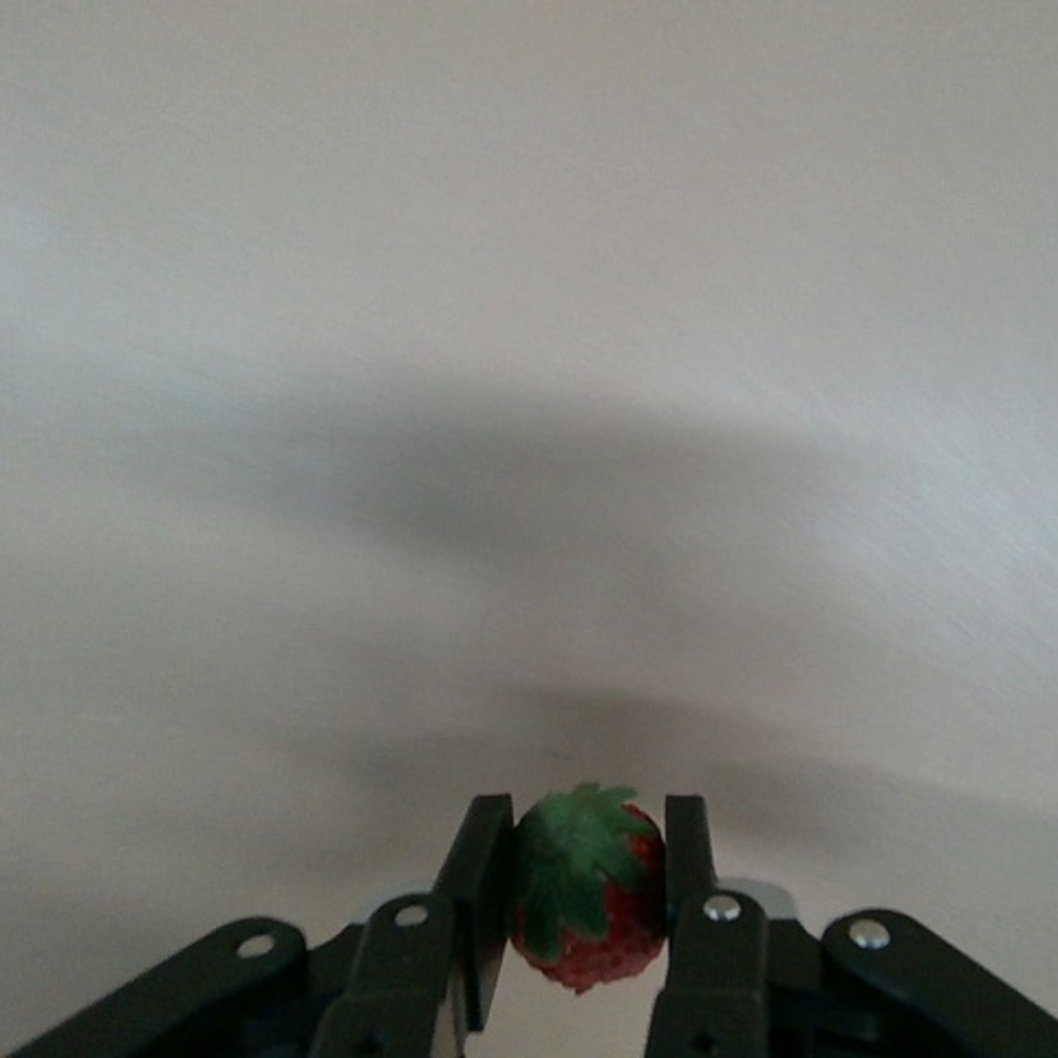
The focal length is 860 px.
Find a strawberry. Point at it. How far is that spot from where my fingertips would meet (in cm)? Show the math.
Where the fingertips would meet: at (588, 843), depth ≈ 16.4 cm
Strawberry: at (587, 869), depth ≈ 13.6 cm
Ahead = object depth - fingertip depth = 13.6 - 16.4 = -2.8 cm
Right of the fingertips ≈ 0.2 cm
Down from the fingertips ≈ -0.6 cm
Straight-line distance = √(ahead² + right² + down²) = √((-2.8)² + 0.2² + (-0.6)²) = 2.9 cm
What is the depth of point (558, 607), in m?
0.218
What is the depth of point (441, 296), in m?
0.218
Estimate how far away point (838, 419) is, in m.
0.207
